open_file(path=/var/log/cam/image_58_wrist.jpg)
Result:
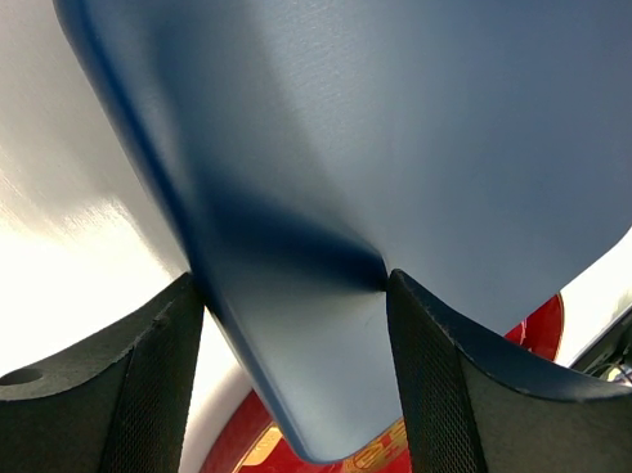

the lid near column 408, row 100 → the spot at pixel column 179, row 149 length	61 mm.
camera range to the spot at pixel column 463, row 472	80 mm.
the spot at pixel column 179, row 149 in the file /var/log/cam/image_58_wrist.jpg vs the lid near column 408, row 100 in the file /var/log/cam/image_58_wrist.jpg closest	The spot at pixel column 179, row 149 in the file /var/log/cam/image_58_wrist.jpg.
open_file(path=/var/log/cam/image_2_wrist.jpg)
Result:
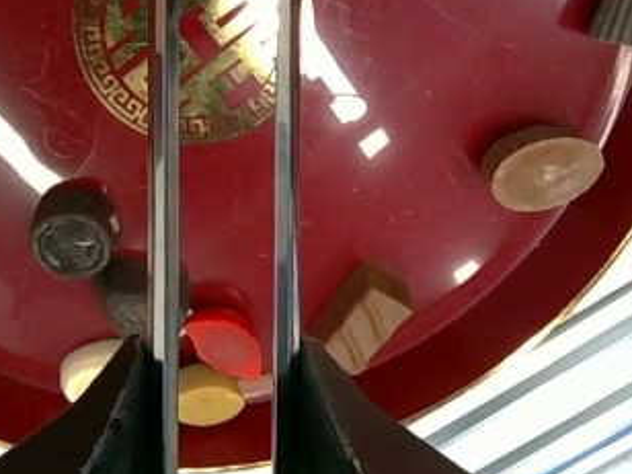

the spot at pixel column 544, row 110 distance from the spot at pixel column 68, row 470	218 mm.
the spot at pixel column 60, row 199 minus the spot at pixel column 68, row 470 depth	164 mm.
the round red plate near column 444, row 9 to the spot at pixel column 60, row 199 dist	131 mm.
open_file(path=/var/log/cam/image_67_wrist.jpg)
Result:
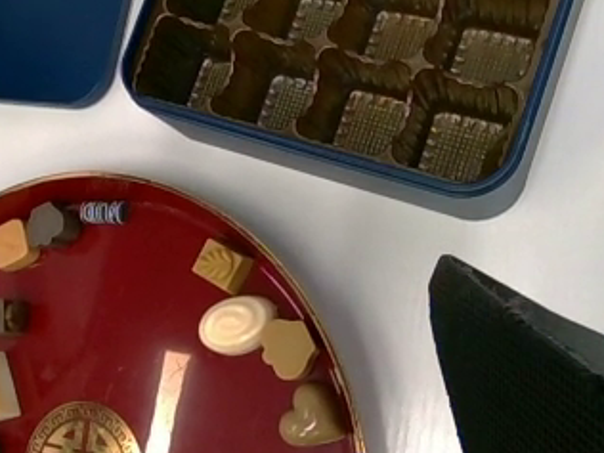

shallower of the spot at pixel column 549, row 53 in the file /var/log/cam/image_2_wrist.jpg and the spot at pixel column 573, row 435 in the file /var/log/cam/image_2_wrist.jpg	The spot at pixel column 549, row 53 in the file /var/log/cam/image_2_wrist.jpg.
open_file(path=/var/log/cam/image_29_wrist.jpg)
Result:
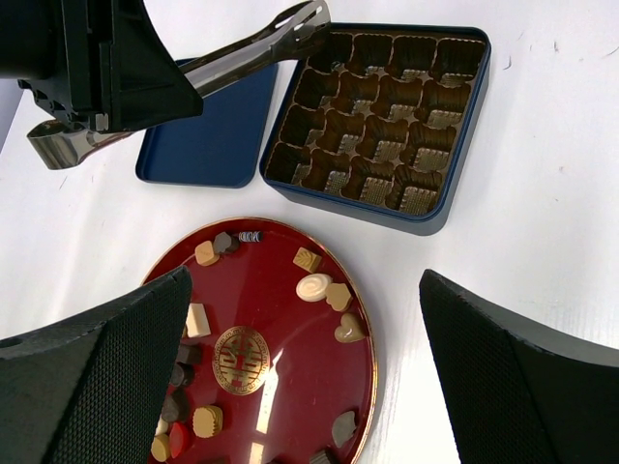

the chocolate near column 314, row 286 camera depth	376 mm.
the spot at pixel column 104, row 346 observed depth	87 mm.
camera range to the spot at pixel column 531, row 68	364 mm.
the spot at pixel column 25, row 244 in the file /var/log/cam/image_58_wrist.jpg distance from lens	151 mm.
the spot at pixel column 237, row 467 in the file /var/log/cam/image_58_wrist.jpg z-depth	235 mm.
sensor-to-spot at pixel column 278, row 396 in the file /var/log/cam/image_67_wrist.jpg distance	351 mm.
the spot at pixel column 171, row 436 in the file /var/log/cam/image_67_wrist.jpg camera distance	363 mm.
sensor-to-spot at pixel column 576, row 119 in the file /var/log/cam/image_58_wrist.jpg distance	167 mm.
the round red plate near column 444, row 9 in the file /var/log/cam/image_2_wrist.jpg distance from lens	246 mm.
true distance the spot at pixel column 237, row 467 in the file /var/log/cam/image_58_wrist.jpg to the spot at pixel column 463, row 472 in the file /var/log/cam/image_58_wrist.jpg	181 mm.
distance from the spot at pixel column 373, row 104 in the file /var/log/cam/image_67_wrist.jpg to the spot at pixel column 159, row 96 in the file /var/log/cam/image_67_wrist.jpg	104 mm.
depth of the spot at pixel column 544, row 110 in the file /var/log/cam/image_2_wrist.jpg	266 mm.
